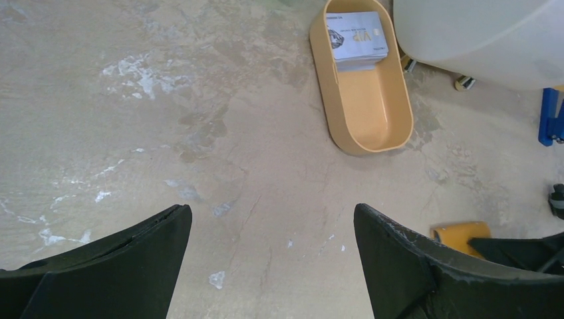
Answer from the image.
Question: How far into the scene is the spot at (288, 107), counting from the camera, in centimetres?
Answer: The spot at (288, 107) sits about 33.4 centimetres away.

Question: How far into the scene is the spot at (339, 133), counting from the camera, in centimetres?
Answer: The spot at (339, 133) sits about 33.0 centimetres away.

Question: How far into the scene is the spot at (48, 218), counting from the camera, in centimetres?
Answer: The spot at (48, 218) sits about 23.6 centimetres away.

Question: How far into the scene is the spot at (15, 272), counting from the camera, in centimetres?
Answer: The spot at (15, 272) sits about 5.6 centimetres away.

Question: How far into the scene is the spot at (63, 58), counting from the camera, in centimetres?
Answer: The spot at (63, 58) sits about 25.1 centimetres away.

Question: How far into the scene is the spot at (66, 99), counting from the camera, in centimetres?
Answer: The spot at (66, 99) sits about 24.9 centimetres away.

